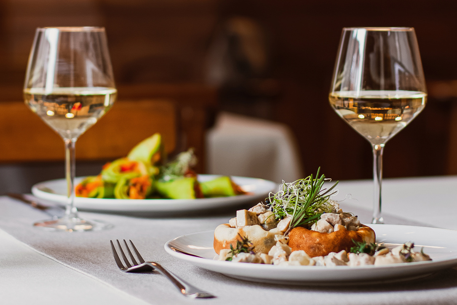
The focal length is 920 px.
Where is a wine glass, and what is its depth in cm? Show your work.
Location: (70, 96)
Endpoints: (69, 28), (70, 231)
Size in pixels = √((70 - 69)² + (231 - 28)²) = 203 px
Physical size ≈ 23.4 cm
Depth = focal length · physical size / size in pixels = 920 · 23.4 / 203 = 106.0 cm
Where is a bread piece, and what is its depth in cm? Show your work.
Location: (327, 240)
Endpoints: (288, 243), (375, 236)
Size in pixels = √((375 - 288)² + (243 - 236)²) = 87 px
Physical size ≈ 7.5 cm
Depth = focal length · physical size / size in pixels = 920 · 7.5 / 87 = 79.3 cm
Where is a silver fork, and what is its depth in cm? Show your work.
Location: (155, 266)
Endpoints: (111, 248), (214, 297)
Size in pixels = √((214 - 111)² + (297 - 248)²) = 114 px
Physical size ≈ 9.6 cm
Depth = focal length · physical size / size in pixels = 920 · 9.6 / 114 = 77.5 cm
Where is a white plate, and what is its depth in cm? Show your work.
Location: (155, 204)
Endpoints: (37, 196), (274, 187)
Size in pixels = √((274 - 37)² + (196 - 187)²) = 237 px
Physical size ≈ 28.4 cm
Depth = focal length · physical size / size in pixels = 920 · 28.4 / 237 = 110.2 cm
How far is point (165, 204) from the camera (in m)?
1.063
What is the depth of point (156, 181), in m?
1.133
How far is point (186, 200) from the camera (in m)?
1.070
